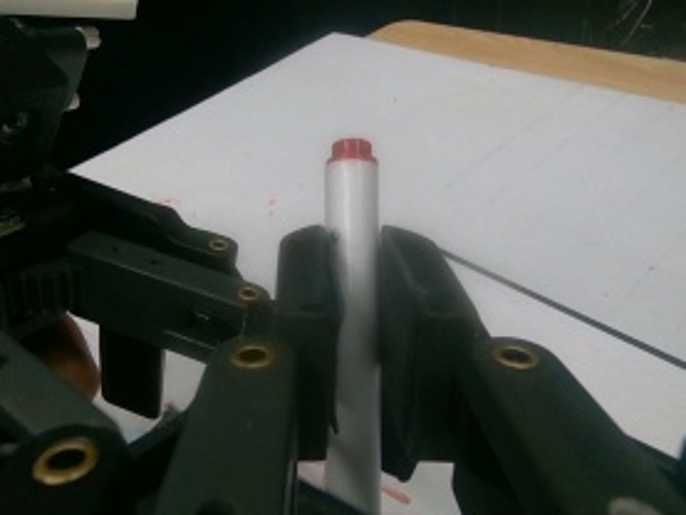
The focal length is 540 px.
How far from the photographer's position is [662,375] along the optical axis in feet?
0.702

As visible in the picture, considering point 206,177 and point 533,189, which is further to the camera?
point 206,177

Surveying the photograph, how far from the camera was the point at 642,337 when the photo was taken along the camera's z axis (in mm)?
232

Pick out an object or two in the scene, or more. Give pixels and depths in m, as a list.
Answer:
- white marker (350,209): 0.102 m

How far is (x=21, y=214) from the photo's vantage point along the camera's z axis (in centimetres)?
11.4

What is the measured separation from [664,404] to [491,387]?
6.87 inches

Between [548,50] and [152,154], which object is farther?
[548,50]

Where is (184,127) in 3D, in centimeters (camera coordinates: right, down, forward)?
(-13.8, -11.3, 45.9)

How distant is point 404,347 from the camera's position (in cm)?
8.4

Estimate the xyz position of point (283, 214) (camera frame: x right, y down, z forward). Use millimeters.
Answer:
(-38, -27, 339)

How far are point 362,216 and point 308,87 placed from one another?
0.401 metres

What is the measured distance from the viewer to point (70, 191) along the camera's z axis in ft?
0.419

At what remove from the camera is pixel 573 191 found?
310 mm

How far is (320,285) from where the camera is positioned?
0.277 feet

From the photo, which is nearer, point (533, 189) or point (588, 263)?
point (588, 263)

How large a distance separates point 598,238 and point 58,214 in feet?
0.825

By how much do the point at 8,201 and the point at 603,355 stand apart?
0.711 feet

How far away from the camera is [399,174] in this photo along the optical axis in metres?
0.351
